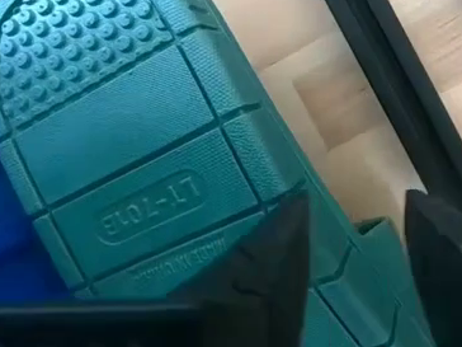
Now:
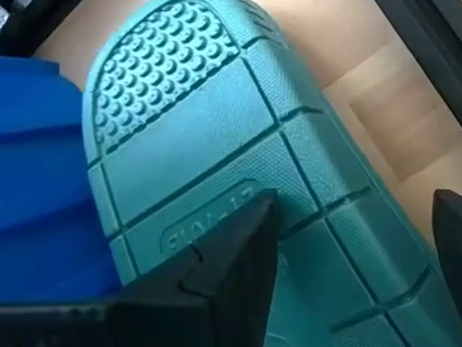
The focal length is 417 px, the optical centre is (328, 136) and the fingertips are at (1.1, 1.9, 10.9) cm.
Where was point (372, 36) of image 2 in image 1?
[315, 25]
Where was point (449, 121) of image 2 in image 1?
[374, 104]
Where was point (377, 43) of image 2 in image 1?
[319, 32]
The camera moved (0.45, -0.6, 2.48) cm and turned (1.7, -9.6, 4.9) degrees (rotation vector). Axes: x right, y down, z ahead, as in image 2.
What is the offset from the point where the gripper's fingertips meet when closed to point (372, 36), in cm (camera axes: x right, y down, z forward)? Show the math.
Same point in image 1: (315, 25)
Lens distortion: small
With the camera's turn undone = (315, 25) rotated by (-1.7, 9.6, -4.9) degrees = (376, 36)
Disparity in x = 376 − 372 = 4 px, too small to triangulate
Depth ≈ 14.1 cm
Right of the camera = (x − centre x) × depth ÷ focal length = (372 − 328) × 14.1 ÷ 417 = 1.5 cm
Down from the camera = (y − centre y) × depth ÷ focal length = (36 − 136) × 14.1 ÷ 417 = -3.4 cm
Offset = (right, down, depth) − fingertips = (1.5, -3.4, 14.1) − (1.1, 1.9, 10.9) = (0.4, -5.3, 3.2) cm
Is that point where the fingertips would close? no
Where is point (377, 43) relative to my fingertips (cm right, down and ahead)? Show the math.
Same point in image 1: (319, 32)
Lens distortion: small
With the camera's turn undone = (319, 32) rotated by (-1.7, 9.6, -4.9) degrees = (381, 42)
Disparity in x = 381 − 377 = 4 px, too small to triangulate
Depth ≈ 14.0 cm
Right of the camera = (x − centre x) × depth ÷ focal length = (377 − 328) × 14.0 ÷ 417 = 1.6 cm
Down from the camera = (y − centre y) × depth ÷ focal length = (43 − 136) × 14.0 ÷ 417 = -3.1 cm
Offset = (right, down, depth) − fingertips = (1.6, -3.1, 14.0) − (1.1, 1.9, 10.9) = (0.5, -5.0, 3.1) cm
Is that point where the fingertips would close? no
